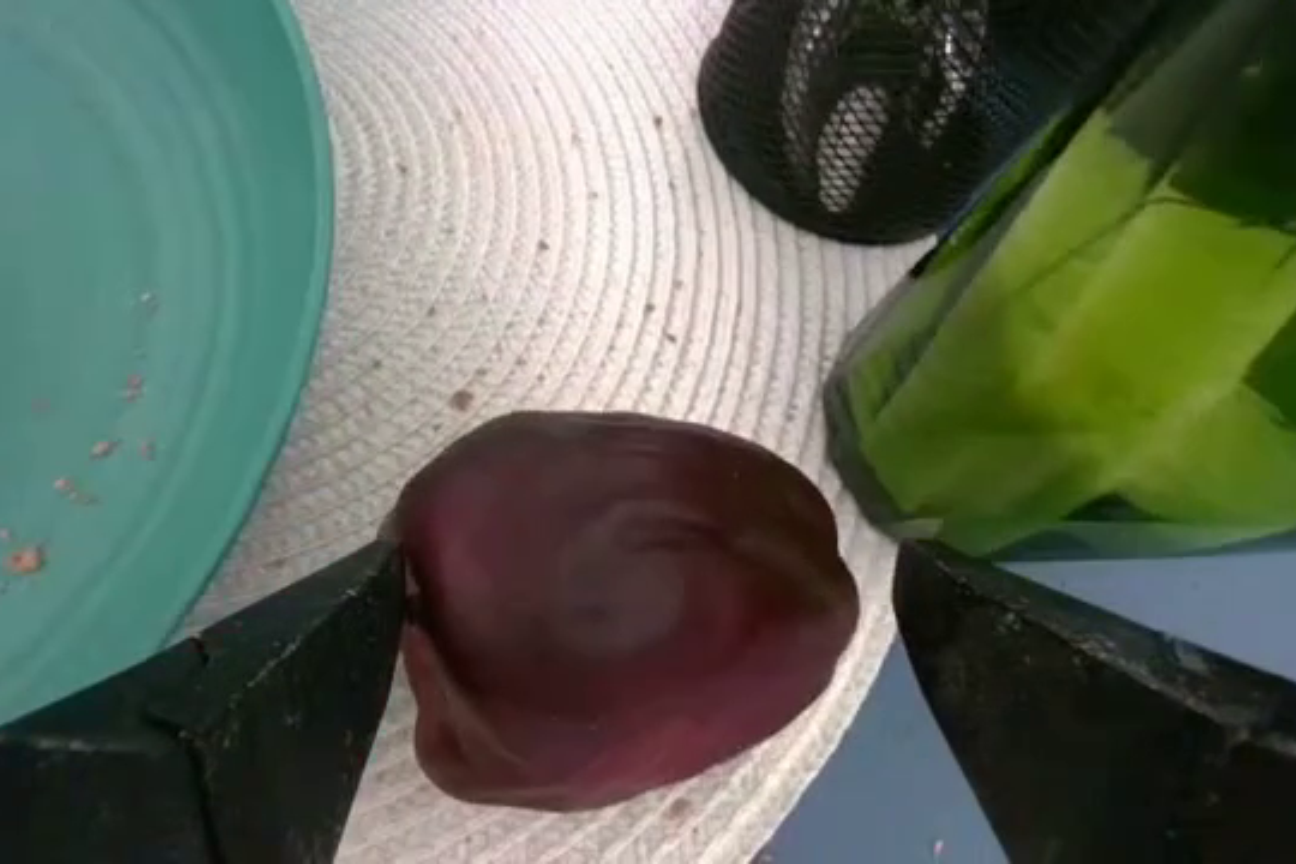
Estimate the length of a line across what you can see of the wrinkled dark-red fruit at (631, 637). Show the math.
Actual size ≈ 5.3 cm
Edge pixels: (612, 414), (644, 789)
Apparent size = √((644 − 612)² + (789 − 414)²) = 376 px
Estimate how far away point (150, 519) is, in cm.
13.8
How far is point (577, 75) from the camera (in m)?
0.203
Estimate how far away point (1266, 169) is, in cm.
8.4
